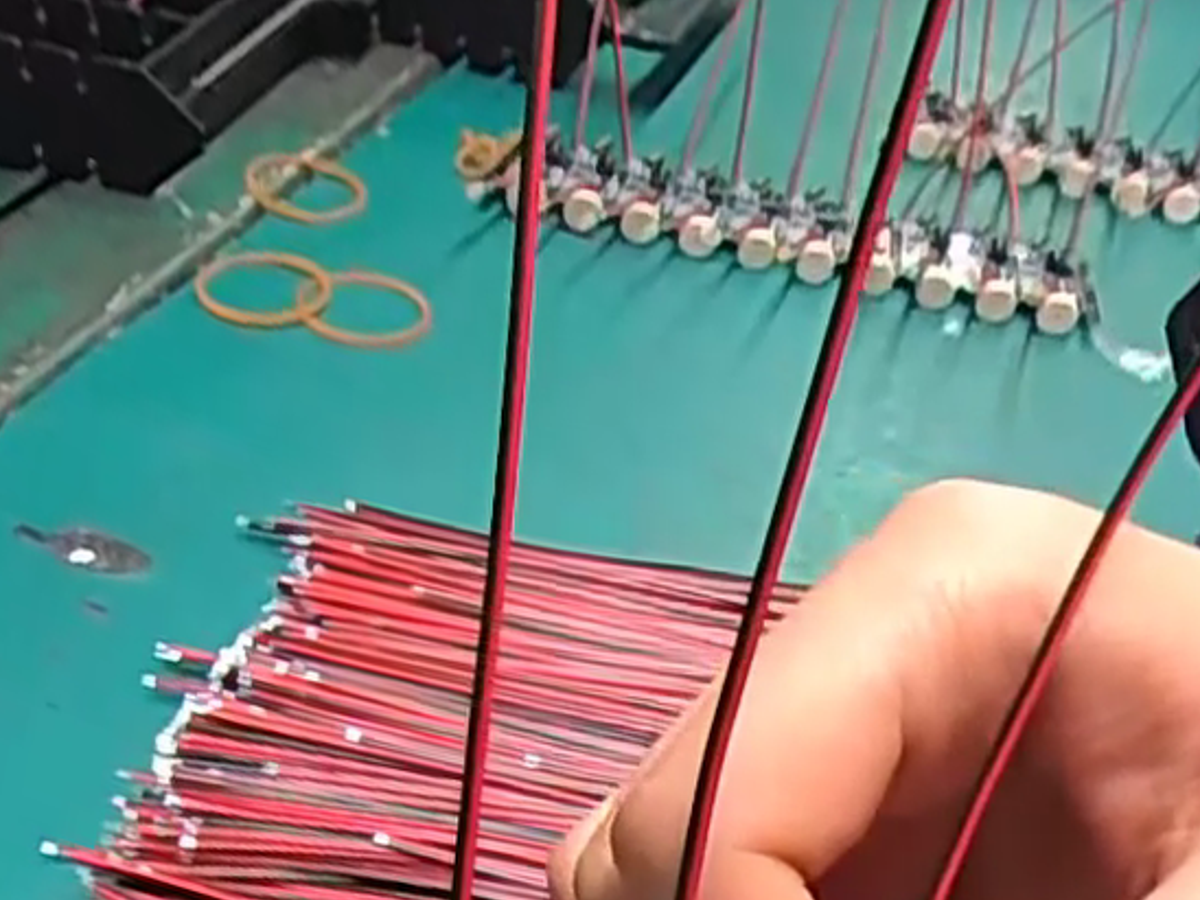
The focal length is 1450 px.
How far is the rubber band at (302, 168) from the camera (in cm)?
38.7
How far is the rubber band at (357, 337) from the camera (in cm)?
34.6
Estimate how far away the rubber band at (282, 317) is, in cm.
34.6
